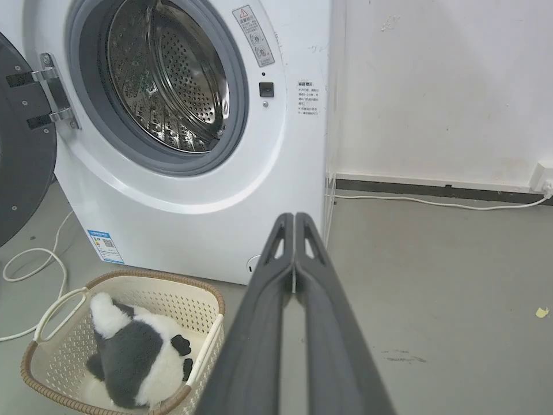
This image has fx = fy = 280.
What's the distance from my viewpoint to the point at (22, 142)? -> around 49 centimetres
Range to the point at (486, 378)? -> around 50 centimetres
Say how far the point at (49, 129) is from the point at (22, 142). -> around 5 centimetres
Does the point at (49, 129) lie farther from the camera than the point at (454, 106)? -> no
